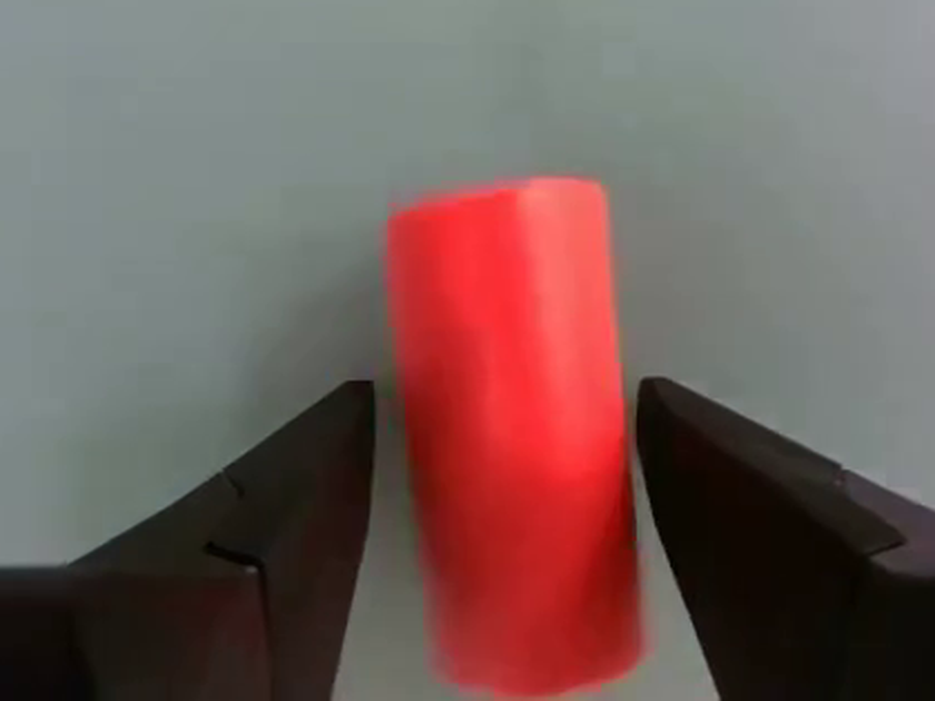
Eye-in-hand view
Up or down in my own frame, to aim at the red cylinder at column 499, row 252?
Up.
How far should the hand move laterally to line up with the red cylinder (cm)?
Left by 0.5 centimeters.
